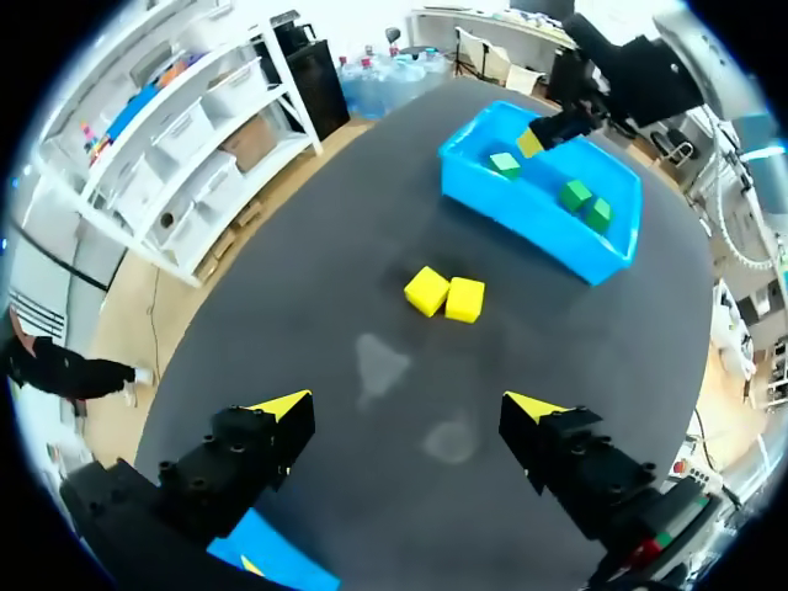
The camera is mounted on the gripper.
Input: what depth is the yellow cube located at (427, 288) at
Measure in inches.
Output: 9.2 inches
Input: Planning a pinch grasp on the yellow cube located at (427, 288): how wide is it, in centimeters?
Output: 3.5 centimeters
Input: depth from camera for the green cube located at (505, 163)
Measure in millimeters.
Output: 271 millimeters
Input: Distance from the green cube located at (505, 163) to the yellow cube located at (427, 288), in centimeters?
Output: 19.3 centimeters
